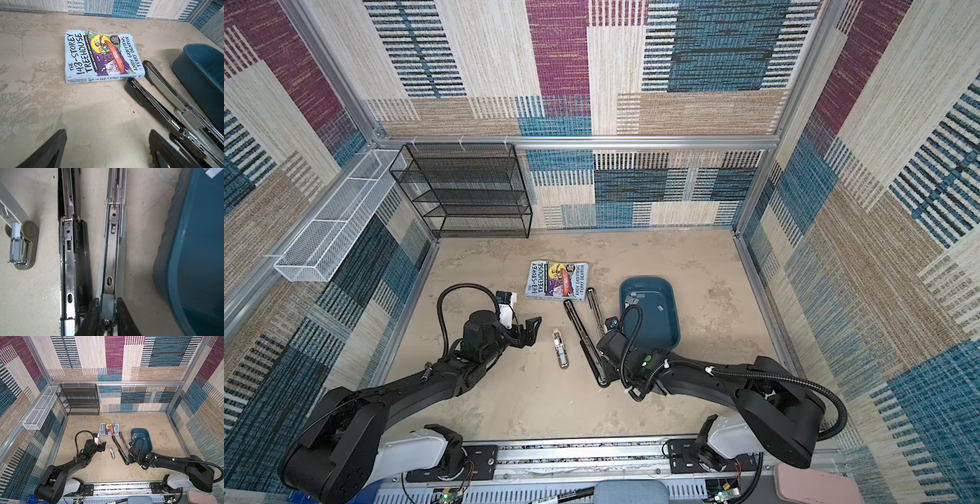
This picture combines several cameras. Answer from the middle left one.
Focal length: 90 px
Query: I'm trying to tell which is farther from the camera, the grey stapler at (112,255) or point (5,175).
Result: Point (5,175).
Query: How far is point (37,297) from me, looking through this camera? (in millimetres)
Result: About 132 millimetres.
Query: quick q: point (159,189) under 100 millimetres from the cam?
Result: No.
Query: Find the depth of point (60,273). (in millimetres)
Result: About 104 millimetres.
